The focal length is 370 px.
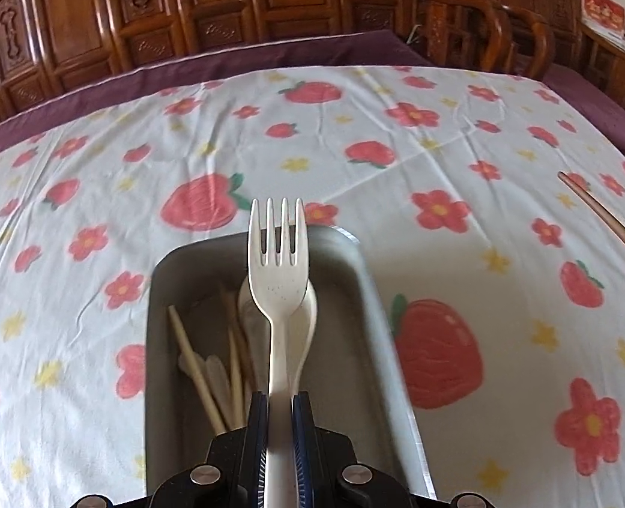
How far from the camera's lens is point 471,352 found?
221 millimetres

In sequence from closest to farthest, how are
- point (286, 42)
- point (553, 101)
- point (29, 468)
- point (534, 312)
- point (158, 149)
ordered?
point (29, 468) → point (534, 312) → point (158, 149) → point (553, 101) → point (286, 42)

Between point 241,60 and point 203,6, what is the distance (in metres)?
0.28

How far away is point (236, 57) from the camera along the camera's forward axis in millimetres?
908

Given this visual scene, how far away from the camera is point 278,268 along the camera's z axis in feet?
0.49

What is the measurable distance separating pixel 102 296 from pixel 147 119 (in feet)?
0.98

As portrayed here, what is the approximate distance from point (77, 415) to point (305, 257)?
0.19 metres

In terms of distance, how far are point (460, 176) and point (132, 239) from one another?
12.29 inches

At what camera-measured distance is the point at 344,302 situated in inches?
9.51

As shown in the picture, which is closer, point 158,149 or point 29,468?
point 29,468

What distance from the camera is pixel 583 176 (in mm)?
369

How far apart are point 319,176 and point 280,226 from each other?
0.607ft

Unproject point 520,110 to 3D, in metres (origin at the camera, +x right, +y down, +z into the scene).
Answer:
(0.318, -0.230, 0.472)

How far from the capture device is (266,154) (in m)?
0.37

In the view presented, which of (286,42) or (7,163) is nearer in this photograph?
(7,163)

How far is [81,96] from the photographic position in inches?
34.17

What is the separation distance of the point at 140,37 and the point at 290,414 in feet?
4.01

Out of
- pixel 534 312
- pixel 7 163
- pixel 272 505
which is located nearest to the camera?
pixel 272 505

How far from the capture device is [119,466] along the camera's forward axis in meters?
0.17

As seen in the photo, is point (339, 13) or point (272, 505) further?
point (339, 13)

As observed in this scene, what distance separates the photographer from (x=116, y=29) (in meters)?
0.89

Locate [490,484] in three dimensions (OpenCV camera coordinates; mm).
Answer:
(107, 126, 164)

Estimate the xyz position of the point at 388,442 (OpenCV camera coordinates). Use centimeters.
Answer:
(4.4, 10.2, 18.1)
